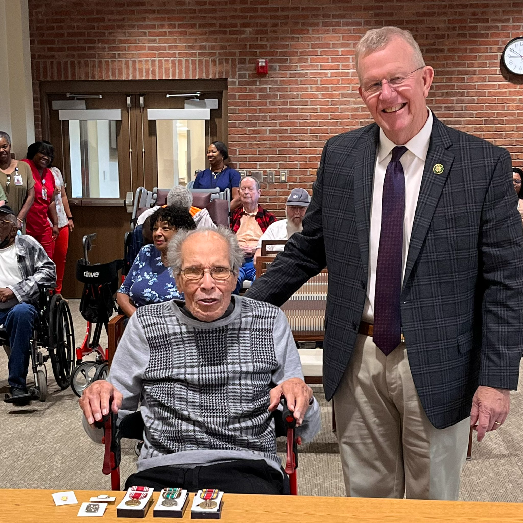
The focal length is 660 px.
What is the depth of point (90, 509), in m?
1.198
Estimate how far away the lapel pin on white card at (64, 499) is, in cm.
124.6
